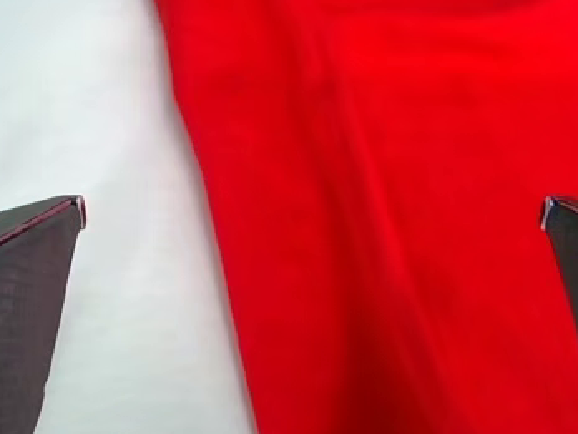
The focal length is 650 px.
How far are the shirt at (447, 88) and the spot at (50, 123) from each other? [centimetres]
Approx. 13.0 centimetres
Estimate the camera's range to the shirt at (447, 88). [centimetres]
Approx. 21.9 centimetres
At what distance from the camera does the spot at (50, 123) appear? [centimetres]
Approx. 19.9 centimetres
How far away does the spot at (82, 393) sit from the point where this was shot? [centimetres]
Approx. 15.6 centimetres
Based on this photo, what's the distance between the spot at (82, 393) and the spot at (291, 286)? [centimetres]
Approx. 5.7 centimetres
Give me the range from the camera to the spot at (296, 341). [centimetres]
Approx. 16.5 centimetres
